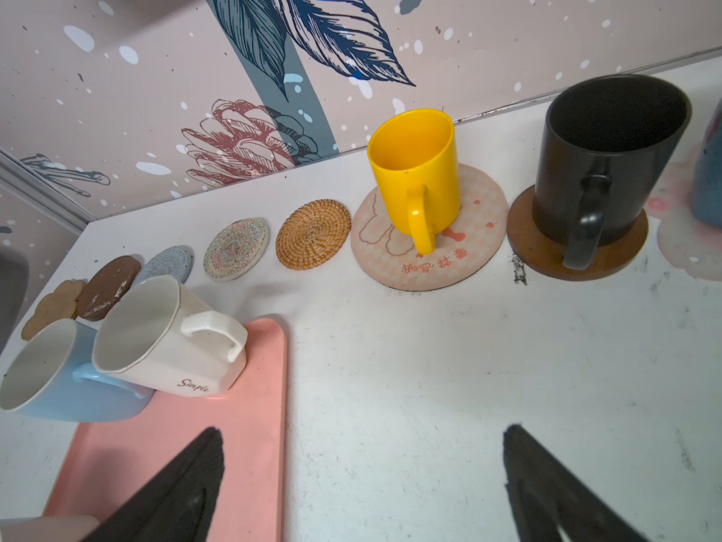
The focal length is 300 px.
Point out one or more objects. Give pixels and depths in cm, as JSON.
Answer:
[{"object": "light blue cup", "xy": [57, 376], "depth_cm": 26.7}, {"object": "white cup", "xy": [164, 338], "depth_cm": 23.6}]

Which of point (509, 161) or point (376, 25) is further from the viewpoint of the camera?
point (376, 25)

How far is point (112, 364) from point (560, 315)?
1.212ft

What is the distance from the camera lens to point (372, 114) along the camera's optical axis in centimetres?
46.4

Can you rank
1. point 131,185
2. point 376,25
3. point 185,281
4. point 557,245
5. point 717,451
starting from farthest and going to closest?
point 131,185
point 185,281
point 376,25
point 557,245
point 717,451

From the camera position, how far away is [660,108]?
0.680 feet

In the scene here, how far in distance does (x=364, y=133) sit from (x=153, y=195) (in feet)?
1.543

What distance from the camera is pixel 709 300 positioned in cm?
22.3

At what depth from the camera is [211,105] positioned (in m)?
0.480

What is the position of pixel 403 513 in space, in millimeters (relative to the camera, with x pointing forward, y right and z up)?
(222, 31, -164)

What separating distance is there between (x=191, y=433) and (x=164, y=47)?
1.545ft

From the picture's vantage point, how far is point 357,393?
27.8 centimetres

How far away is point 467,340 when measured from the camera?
0.268 m

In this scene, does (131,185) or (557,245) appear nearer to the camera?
(557,245)

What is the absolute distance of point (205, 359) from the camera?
0.885 feet

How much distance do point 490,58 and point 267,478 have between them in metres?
0.511

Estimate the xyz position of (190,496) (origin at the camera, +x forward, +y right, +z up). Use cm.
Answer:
(7.8, -4.3, -5.3)

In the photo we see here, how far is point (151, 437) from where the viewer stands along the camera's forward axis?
12.89 inches
